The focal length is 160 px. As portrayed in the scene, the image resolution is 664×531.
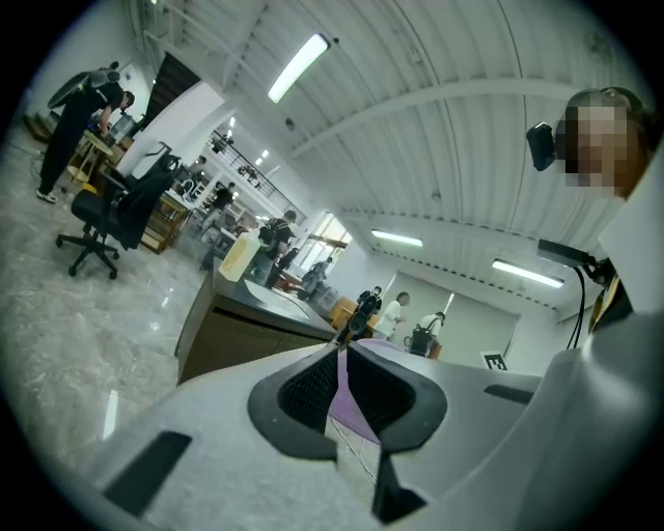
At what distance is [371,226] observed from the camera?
3.955 m

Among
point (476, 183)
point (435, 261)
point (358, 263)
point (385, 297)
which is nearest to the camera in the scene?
point (476, 183)

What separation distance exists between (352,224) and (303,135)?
2589mm

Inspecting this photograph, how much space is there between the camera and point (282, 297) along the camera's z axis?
3.553 ft

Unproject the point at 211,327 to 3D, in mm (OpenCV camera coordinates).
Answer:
(-487, 235, 481)

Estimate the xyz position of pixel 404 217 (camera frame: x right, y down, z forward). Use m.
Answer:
(1.265, -0.944, 2.841)

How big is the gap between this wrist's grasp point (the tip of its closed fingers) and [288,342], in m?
0.790

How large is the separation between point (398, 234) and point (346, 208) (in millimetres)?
1673

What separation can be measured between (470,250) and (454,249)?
33.1 centimetres

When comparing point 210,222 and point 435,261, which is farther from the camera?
point 435,261

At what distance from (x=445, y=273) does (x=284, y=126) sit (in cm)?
490.9

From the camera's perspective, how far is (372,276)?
16.268 feet

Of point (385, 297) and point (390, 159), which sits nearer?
point (390, 159)

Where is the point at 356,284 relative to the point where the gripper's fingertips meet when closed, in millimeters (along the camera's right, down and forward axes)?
(574, 565, 4992)

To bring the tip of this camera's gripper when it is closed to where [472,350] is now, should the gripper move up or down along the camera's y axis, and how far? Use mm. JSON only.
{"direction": "down", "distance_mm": 1896}

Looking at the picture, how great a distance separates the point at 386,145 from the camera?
5.611 feet

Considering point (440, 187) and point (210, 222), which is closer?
point (440, 187)

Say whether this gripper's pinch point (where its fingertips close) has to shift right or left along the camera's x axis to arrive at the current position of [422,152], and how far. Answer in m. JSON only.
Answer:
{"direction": "right", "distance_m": 0.998}

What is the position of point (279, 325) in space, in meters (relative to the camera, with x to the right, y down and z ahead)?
(-0.279, 0.281, 0.690)

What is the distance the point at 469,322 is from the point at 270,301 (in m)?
4.309

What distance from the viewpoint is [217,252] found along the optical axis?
96.88 inches

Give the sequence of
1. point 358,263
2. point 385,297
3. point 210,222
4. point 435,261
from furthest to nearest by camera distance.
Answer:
point 358,263
point 385,297
point 435,261
point 210,222

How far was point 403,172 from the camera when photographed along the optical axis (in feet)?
6.466

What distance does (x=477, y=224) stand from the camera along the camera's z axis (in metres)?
1.849

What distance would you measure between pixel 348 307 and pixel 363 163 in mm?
3843

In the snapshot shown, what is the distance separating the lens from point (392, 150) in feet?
5.694

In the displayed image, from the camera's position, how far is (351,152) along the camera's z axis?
7.054ft
